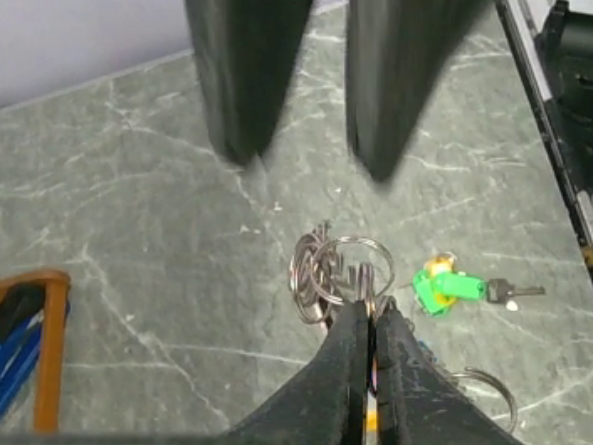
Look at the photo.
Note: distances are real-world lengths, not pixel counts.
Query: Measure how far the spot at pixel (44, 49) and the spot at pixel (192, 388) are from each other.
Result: 508 mm.
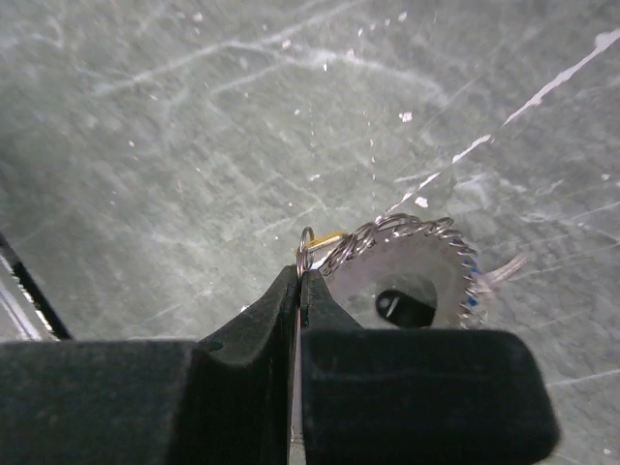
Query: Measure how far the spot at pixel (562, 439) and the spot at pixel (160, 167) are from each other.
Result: 329 mm.
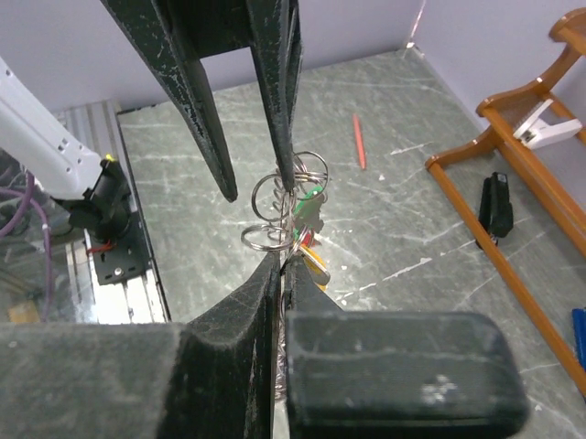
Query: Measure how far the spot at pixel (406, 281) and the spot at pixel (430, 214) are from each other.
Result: 145 mm.
